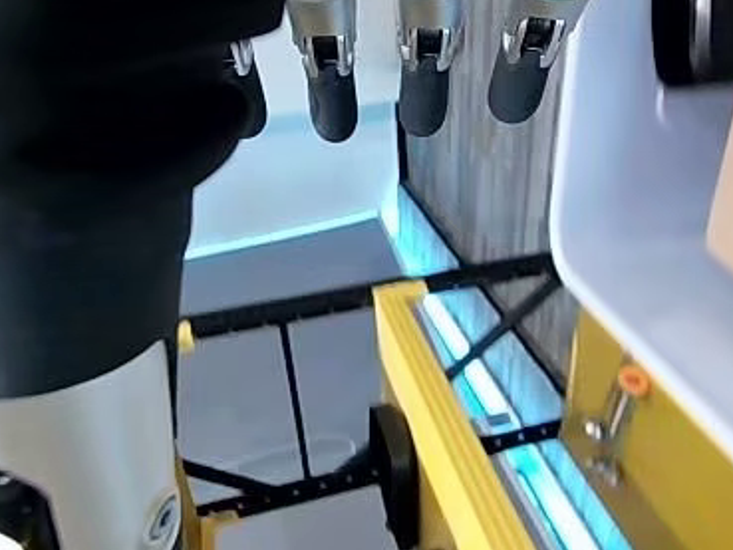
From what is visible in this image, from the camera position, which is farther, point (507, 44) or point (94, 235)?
point (507, 44)

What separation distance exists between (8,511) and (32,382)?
1.7 centimetres

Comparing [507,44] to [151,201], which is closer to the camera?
[151,201]

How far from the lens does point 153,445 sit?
76 mm

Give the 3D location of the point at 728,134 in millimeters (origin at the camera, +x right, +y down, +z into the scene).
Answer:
(313, -122, 523)

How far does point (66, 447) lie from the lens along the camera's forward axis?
0.068m

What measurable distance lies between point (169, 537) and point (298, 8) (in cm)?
10.8

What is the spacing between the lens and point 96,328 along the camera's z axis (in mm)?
63

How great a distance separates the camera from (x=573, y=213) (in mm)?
569

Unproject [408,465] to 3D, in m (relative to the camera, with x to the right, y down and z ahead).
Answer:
(0.058, 0.258, 0.876)

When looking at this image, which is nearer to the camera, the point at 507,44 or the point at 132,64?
the point at 132,64

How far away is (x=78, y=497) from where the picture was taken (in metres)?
0.072

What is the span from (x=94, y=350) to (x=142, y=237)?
0.041ft

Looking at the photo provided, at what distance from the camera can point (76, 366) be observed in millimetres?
64

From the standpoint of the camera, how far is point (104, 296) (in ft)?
0.204

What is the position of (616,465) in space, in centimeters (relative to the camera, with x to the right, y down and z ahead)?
(38.3, 29.0, 96.7)

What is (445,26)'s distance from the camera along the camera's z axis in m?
0.152

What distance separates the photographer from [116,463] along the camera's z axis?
7.2cm

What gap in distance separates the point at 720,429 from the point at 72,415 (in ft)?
1.520
